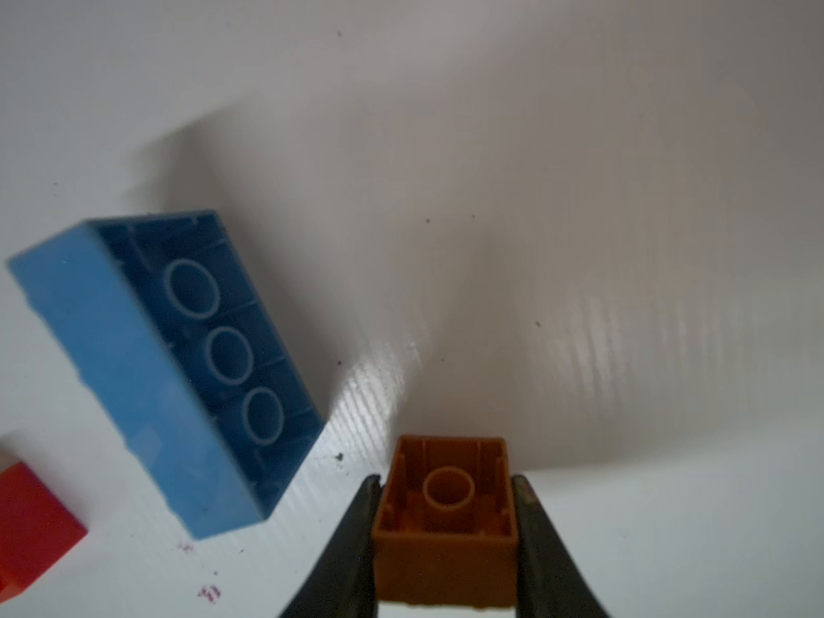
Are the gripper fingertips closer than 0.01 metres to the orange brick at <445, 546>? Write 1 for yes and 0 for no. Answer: 0
